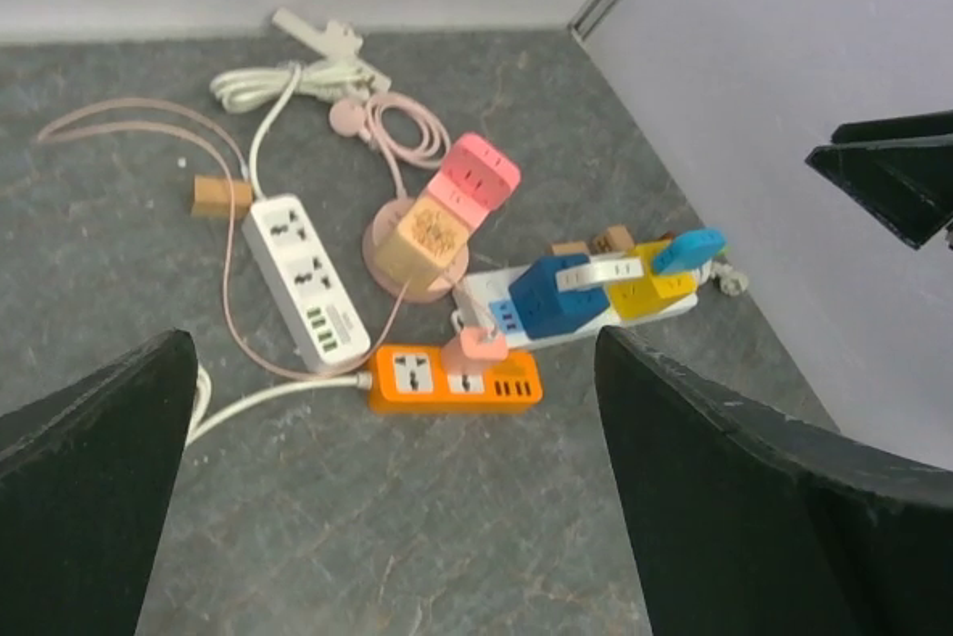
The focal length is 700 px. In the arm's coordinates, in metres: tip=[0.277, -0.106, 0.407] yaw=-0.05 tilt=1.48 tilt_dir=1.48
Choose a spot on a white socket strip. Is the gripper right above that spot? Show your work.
White socket strip: at (301, 277)
Spot straight below the gripper: (164, 591)
Error right in the image ≈ 0.067 m
Error up in the image ≈ 0.240 m
Image right, in the arm's axes = (cos(yaw), sin(yaw)) = (cos(-0.05), sin(-0.05)) = (0.999, -0.050)
Image up, in the arm's axes = (-sin(yaw), cos(yaw)) = (0.050, 0.999)
Move = error right × image right + error up × image up = 0.067 × (0.999, -0.050) + 0.240 × (0.050, 0.999) = (0.079, 0.236) m
Target = tip + move = (0.277, -0.106) + (0.079, 0.236) = (0.356, 0.130) m
Distance to move = √(0.079² + 0.236²) = 0.249 m
Lined up (within 0.02 m)? 0.249 ≥ 0.02, so no
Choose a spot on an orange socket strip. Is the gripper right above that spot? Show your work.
Orange socket strip: at (416, 387)
Spot straight below the gripper: (164, 591)
Error right in the image ≈ 0.172 m
Error up in the image ≈ 0.159 m
Image right, in the arm's axes = (cos(yaw), sin(yaw)) = (cos(-0.05), sin(-0.05)) = (0.999, -0.050)
Image up, in the arm's axes = (-sin(yaw), cos(yaw)) = (0.050, 0.999)
Move = error right × image right + error up × image up = 0.172 × (0.999, -0.050) + 0.159 × (0.050, 0.999) = (0.180, 0.150) m
Target = tip + move = (0.277, -0.106) + (0.180, 0.150) = (0.457, 0.044) m
Distance to move = √(0.180² + 0.150²) = 0.234 m
Lined up (within 0.02 m)? 0.234 ≥ 0.02, so no
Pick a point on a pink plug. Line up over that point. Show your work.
Pink plug: at (477, 350)
Spot straight below the gripper: (164, 591)
Error right in the image ≈ 0.208 m
Error up in the image ≈ 0.180 m
Image right, in the arm's axes = (cos(yaw), sin(yaw)) = (cos(-0.05), sin(-0.05)) = (0.999, -0.050)
Image up, in the arm's axes = (-sin(yaw), cos(yaw)) = (0.050, 0.999)
Move = error right × image right + error up × image up = 0.208 × (0.999, -0.050) + 0.180 × (0.050, 0.999) = (0.217, 0.169) m
Target = tip + move = (0.277, -0.106) + (0.217, 0.169) = (0.494, 0.063) m
Distance to move = √(0.217² + 0.169²) = 0.275 m
Lined up before the move (within 0.02 m)? 0.275 ≥ 0.02, so no
